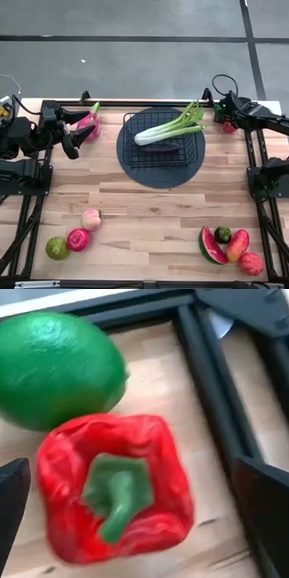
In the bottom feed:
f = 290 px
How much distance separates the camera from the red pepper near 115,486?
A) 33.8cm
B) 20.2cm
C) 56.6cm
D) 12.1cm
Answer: D
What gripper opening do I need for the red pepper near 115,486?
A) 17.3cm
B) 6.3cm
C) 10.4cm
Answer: B
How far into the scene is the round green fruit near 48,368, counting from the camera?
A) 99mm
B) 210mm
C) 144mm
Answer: C
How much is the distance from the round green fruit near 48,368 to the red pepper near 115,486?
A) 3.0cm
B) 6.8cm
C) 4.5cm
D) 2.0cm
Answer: B
